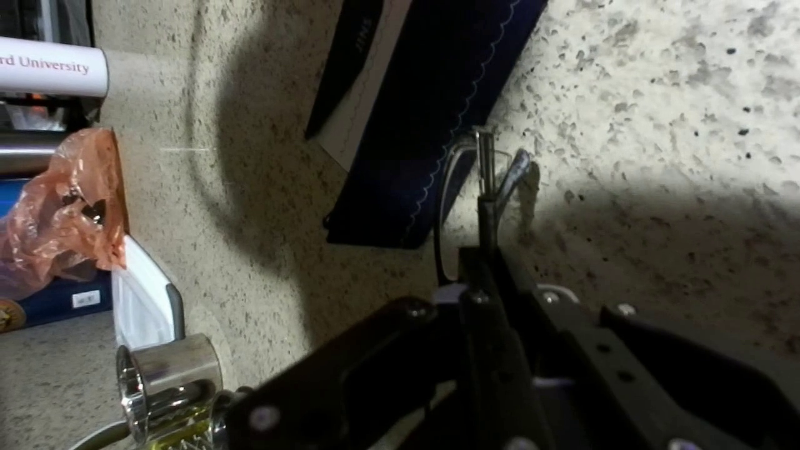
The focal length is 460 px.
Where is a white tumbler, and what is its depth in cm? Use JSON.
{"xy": [50, 69], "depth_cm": 64.6}
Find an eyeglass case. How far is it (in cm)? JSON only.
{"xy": [432, 119], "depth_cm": 21.1}
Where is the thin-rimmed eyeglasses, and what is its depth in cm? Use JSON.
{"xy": [439, 218], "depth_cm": 24.3}
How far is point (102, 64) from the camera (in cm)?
69.7
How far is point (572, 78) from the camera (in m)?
0.19
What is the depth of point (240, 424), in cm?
8.1
